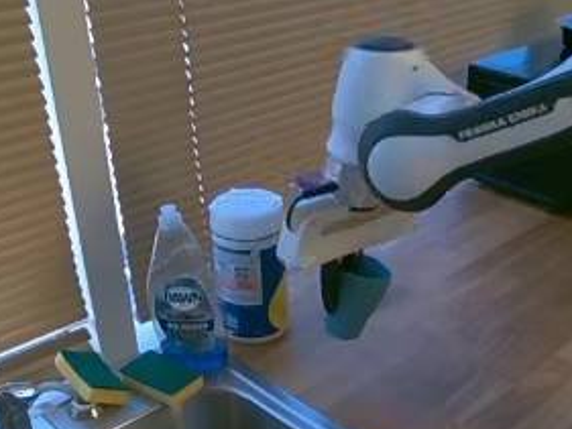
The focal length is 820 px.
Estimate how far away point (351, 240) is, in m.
0.983
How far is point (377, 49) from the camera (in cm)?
85.4
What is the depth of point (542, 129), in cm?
72.8
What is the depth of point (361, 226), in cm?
98.3
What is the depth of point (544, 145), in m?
0.733
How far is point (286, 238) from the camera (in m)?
0.933
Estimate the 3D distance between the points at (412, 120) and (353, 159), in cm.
13.9
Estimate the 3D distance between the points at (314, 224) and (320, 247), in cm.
3.8
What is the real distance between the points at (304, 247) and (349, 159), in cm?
11.0
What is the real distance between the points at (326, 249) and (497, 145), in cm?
27.3
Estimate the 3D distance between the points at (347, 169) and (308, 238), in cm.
8.8
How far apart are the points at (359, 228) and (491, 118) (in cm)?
27.7
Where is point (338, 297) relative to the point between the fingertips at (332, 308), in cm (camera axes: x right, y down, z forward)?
0.7, -1.3, -2.2
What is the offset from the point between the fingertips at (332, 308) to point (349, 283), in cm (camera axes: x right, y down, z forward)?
2.0, -3.1, -2.2
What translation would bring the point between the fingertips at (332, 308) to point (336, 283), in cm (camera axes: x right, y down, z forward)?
0.4, -3.1, -4.1
